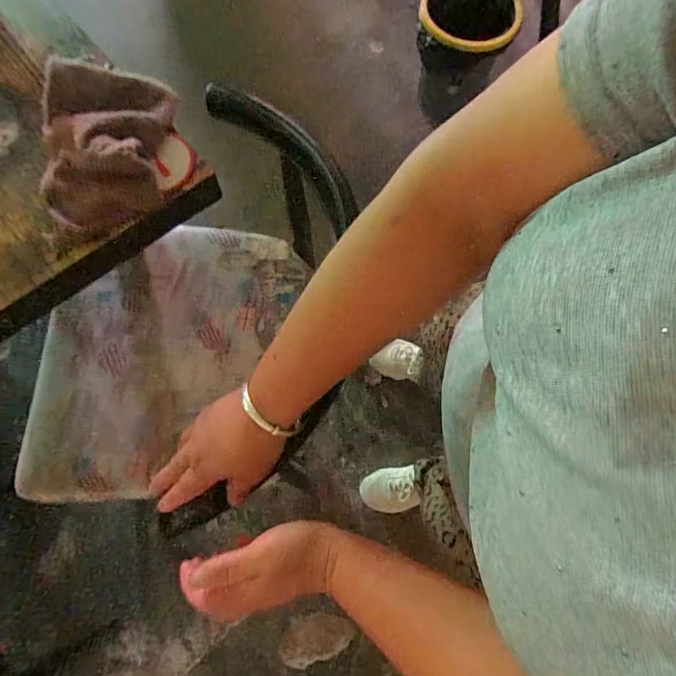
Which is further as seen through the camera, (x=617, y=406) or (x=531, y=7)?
(x=531, y=7)

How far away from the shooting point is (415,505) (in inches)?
40.18

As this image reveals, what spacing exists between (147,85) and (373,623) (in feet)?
1.95

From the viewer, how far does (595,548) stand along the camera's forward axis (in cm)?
15.2

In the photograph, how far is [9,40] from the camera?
22.18 inches

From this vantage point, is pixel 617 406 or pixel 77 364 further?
pixel 77 364

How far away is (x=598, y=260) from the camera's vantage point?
166mm

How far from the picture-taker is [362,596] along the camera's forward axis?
0.30m

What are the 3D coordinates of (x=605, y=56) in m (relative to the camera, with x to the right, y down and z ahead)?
(0.094, -0.100, 0.159)

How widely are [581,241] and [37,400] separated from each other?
0.77 m

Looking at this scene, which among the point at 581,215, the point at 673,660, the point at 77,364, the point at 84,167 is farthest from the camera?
the point at 77,364

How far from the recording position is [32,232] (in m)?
0.47

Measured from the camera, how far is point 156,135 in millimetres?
504

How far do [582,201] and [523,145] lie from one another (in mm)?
91

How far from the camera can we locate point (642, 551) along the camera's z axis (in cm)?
14.1

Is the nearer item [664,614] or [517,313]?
[664,614]

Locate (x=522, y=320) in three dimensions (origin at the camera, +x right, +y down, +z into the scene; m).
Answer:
(0.080, -0.007, 0.196)

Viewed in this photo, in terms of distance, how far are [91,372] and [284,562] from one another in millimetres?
546

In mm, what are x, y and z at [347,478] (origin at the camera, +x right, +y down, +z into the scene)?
(24, 339, 1091)

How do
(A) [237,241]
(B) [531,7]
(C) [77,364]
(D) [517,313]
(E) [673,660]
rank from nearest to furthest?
(E) [673,660], (D) [517,313], (C) [77,364], (A) [237,241], (B) [531,7]

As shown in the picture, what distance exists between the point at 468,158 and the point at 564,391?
15.3cm

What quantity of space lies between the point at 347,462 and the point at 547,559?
3.160 ft

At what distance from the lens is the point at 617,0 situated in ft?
0.52
